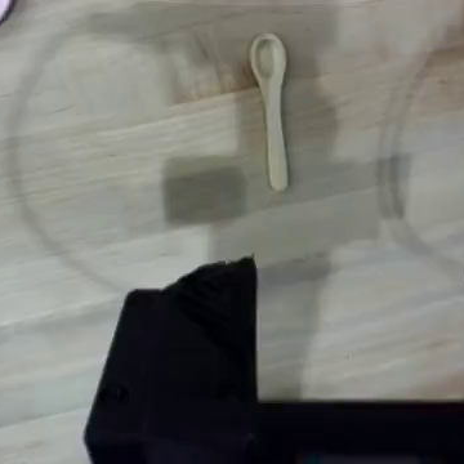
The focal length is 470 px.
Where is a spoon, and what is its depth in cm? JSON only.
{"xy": [271, 108], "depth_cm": 34.2}
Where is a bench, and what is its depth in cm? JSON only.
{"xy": [5, 309], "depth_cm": 36.6}
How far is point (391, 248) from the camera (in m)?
0.39
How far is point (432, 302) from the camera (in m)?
0.41
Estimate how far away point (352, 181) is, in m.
0.37
